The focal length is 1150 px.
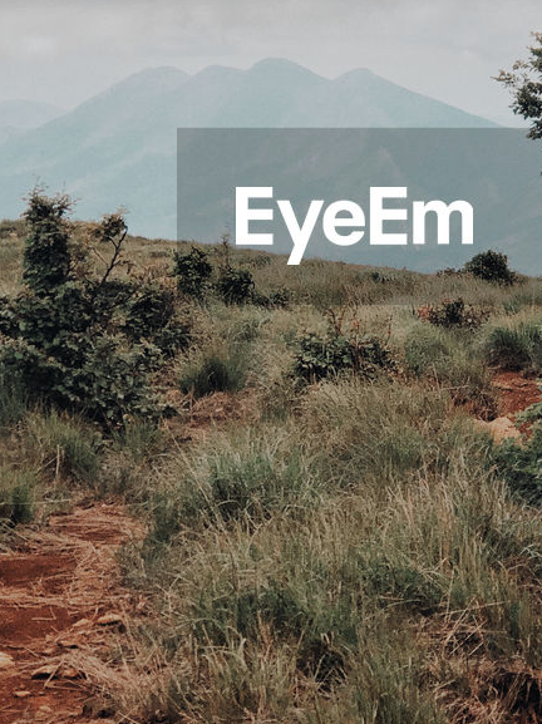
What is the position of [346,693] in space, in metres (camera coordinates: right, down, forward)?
(0.25, 1.07, 3.93)

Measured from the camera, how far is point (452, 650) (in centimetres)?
463

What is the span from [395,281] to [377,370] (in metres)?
13.5

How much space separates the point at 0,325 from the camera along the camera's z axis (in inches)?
399

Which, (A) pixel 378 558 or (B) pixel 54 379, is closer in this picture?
(A) pixel 378 558

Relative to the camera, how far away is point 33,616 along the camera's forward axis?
590 centimetres

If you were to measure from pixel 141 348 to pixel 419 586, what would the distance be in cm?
575

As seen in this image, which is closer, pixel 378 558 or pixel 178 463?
pixel 378 558

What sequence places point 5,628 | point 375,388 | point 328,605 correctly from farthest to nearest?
point 375,388, point 5,628, point 328,605

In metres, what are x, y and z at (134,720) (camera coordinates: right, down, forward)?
(-0.50, 1.32, 4.55)

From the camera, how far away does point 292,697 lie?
4.17 meters

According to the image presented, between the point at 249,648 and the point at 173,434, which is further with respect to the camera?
the point at 173,434

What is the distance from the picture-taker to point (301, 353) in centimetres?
1141

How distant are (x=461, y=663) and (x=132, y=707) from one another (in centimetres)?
124

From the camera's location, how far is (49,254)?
34.2 ft

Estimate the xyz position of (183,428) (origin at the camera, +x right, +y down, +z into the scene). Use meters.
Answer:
(-0.73, 0.55, 10.09)

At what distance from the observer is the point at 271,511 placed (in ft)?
20.2

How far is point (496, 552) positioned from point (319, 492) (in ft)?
3.82

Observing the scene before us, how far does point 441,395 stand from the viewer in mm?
9776

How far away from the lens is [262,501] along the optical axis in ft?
21.5

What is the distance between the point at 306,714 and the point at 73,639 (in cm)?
194

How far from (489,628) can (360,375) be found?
623 cm

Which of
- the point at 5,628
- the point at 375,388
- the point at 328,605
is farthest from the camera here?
the point at 375,388
